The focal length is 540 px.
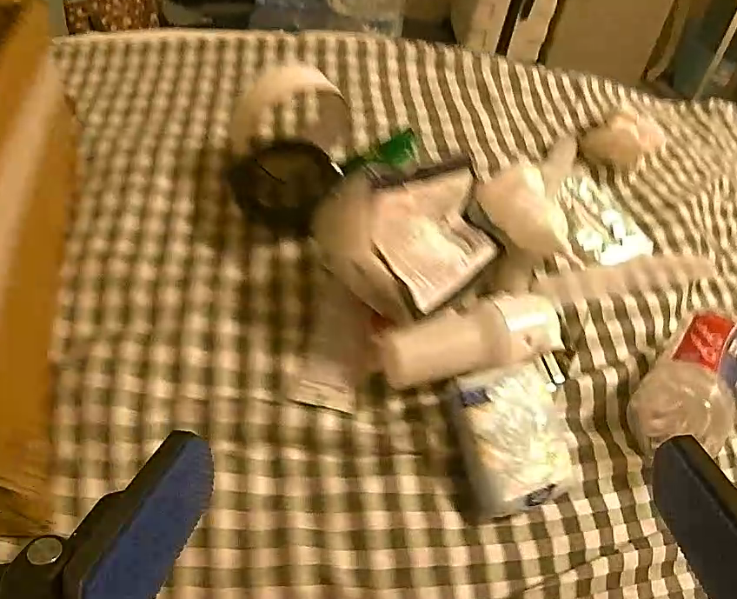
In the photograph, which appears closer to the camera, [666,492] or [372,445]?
[666,492]

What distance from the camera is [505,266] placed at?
1.074ft

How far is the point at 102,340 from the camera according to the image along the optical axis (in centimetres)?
27.3

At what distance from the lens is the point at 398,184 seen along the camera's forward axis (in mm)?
261

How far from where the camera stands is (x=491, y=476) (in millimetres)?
236

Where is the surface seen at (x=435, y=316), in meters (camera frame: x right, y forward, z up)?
(0.034, 0.268, -0.008)

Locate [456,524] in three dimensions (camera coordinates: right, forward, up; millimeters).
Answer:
(40, 238, -109)

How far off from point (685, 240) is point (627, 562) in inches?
9.88

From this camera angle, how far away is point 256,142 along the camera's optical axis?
1.034 ft

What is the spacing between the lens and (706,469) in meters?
0.081

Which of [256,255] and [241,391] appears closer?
[241,391]

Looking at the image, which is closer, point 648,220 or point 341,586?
point 341,586

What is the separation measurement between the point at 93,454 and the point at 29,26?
221mm

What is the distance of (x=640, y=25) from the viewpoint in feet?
4.602

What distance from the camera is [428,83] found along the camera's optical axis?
43.9 centimetres

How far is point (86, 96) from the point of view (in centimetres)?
38.7

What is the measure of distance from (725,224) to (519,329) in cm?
26.6

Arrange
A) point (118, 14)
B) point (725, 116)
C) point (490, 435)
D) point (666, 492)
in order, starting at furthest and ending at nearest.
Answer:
point (118, 14), point (725, 116), point (490, 435), point (666, 492)

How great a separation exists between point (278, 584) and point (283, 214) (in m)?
0.205

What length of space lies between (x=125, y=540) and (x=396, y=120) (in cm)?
38.2

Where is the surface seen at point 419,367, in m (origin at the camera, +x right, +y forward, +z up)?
(0.025, 0.263, -0.034)

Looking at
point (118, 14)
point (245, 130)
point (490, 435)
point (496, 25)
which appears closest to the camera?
point (490, 435)

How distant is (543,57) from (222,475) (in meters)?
1.736
